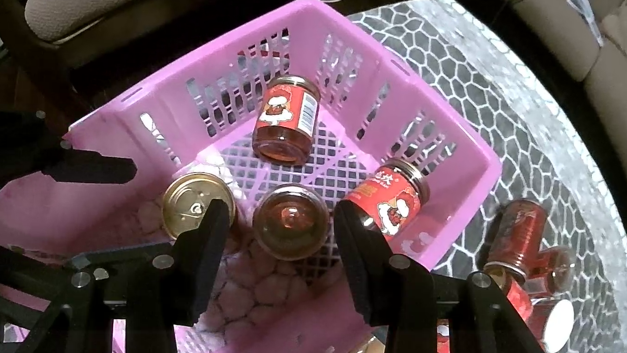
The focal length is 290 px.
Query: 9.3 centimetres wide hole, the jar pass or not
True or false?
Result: true
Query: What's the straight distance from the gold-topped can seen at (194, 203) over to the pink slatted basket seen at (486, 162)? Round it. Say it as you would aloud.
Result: nineteen centimetres
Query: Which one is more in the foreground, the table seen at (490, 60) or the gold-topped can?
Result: the gold-topped can
